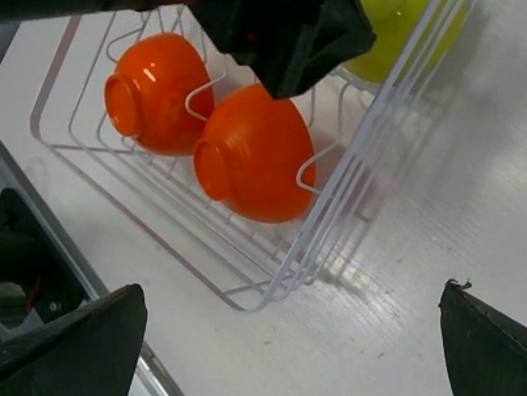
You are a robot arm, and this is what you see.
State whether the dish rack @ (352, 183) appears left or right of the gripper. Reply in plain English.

That's right.

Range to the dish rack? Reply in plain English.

The dish rack sits about 16.0 inches away.

